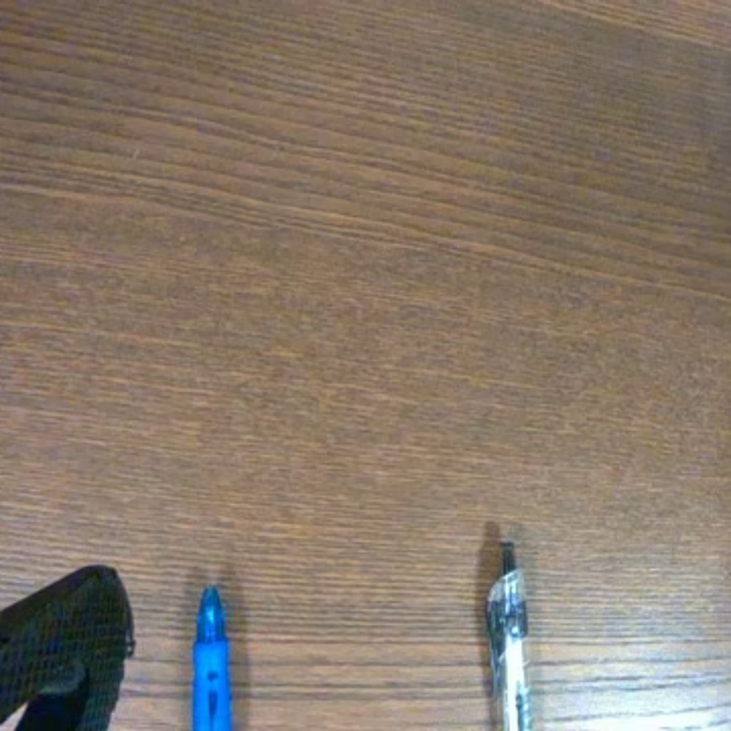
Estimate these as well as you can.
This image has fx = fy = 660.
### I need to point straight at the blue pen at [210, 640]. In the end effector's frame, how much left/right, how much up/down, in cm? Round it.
Left by 8 centimeters / down by 10 centimeters.

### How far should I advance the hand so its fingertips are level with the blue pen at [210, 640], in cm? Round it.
8 centimeters.

